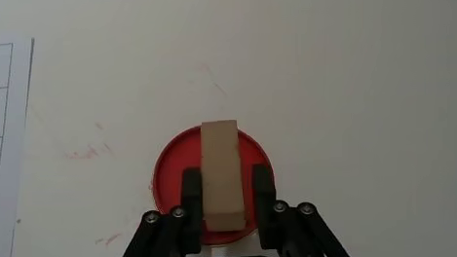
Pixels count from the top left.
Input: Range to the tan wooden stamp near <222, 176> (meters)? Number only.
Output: 0.172
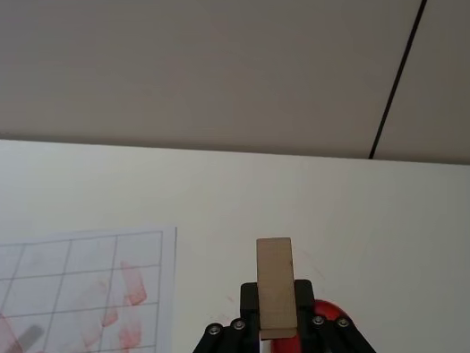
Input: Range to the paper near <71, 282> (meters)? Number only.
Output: 0.291
